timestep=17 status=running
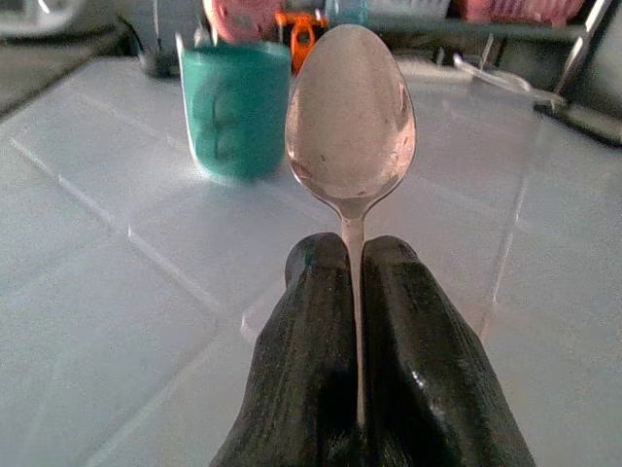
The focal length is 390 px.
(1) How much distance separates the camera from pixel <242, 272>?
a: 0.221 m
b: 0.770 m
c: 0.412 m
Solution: a
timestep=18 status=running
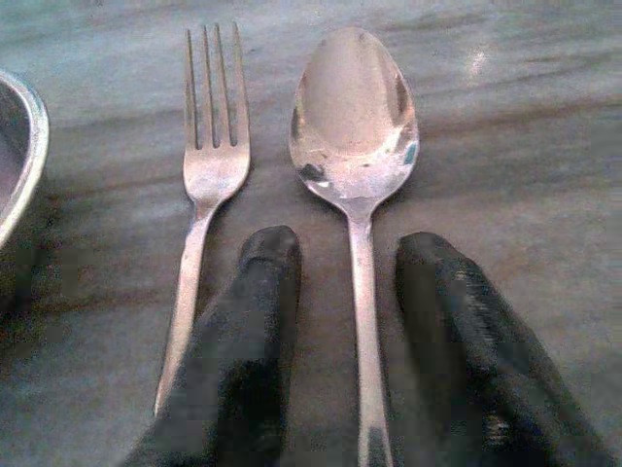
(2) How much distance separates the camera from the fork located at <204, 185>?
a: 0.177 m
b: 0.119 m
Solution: b
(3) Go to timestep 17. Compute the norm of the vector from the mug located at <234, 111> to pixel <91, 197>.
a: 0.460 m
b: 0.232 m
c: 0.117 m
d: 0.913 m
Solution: c
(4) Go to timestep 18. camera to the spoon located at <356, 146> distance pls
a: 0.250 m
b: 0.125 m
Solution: b
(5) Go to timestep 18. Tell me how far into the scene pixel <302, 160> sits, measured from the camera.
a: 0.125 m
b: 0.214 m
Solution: a
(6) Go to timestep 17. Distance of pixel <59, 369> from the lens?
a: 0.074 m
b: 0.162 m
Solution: b
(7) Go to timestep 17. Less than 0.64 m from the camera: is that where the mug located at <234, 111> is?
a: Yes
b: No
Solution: a
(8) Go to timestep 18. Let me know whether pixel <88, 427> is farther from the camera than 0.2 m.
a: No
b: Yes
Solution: a
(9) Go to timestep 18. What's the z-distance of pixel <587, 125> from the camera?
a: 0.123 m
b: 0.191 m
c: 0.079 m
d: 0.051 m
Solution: a
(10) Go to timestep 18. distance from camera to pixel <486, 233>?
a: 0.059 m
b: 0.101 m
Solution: b
